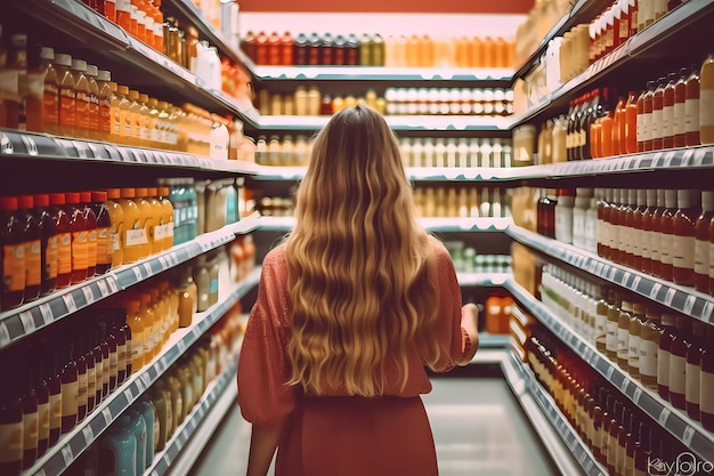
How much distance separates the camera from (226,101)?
4.48 metres

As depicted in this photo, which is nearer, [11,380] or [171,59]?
[11,380]

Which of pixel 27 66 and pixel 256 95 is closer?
pixel 27 66

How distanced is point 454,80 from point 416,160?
78 centimetres

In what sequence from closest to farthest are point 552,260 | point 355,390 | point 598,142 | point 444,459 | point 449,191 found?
point 355,390 < point 598,142 < point 444,459 < point 552,260 < point 449,191

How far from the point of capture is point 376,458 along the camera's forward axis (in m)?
1.77

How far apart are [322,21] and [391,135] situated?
15.6ft

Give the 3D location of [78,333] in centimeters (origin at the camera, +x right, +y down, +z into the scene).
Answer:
(-89, 31, 226)

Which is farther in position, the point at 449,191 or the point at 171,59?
the point at 449,191

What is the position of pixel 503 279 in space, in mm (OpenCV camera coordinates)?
(1232, 345, 5945)

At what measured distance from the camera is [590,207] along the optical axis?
3648 millimetres

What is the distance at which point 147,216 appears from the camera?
9.76ft

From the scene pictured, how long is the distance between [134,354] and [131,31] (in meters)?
1.25

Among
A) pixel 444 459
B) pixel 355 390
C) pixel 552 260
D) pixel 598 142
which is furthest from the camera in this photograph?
pixel 552 260

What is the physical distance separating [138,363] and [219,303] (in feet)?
5.64

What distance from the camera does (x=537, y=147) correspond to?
5312 mm

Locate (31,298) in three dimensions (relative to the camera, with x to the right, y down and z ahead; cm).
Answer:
(-84, 16, 183)

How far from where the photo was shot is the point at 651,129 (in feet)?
8.04

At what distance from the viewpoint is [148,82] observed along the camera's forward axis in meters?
3.69

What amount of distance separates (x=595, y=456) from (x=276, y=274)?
207cm

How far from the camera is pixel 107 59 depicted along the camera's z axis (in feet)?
10.0

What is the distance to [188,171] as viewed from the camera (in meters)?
4.83

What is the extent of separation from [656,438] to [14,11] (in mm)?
2627
